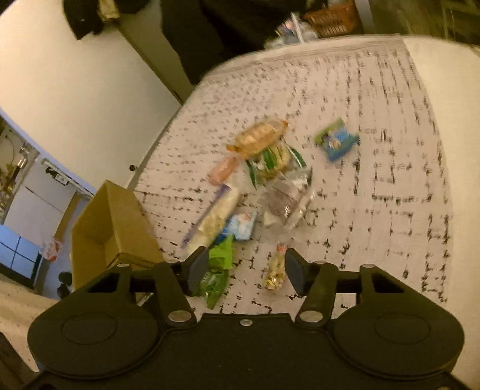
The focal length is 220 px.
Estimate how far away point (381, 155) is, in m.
0.234
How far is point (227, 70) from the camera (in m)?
0.564
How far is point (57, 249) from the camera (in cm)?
164.4
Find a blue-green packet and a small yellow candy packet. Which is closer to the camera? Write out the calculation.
Blue-green packet: pixel (335, 142), depth ≈ 25.7 cm
Small yellow candy packet: pixel (274, 270), depth ≈ 22.2 cm
Comparison: 22.2 < 25.7
Closer to the camera: small yellow candy packet
